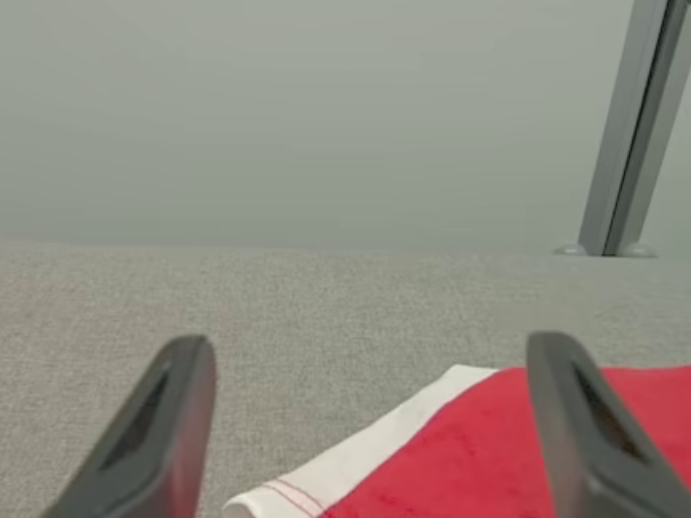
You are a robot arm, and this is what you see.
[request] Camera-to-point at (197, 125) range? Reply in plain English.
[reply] 70.0 centimeters, roughly.
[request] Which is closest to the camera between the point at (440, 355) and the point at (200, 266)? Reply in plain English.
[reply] That's the point at (440, 355).
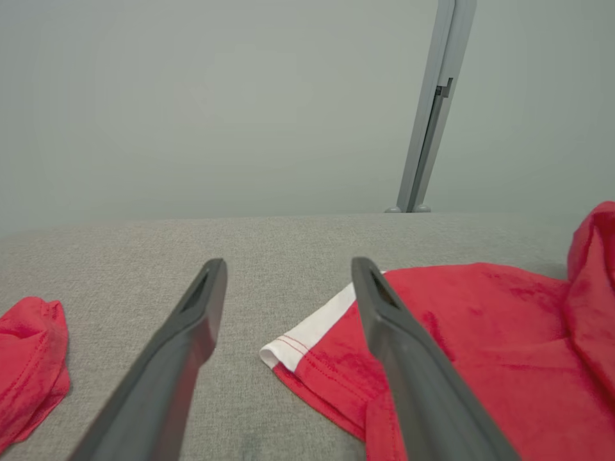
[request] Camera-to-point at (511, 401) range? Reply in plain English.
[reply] 14.4 centimeters, roughly.
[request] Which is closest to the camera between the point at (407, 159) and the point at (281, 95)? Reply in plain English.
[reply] That's the point at (281, 95).
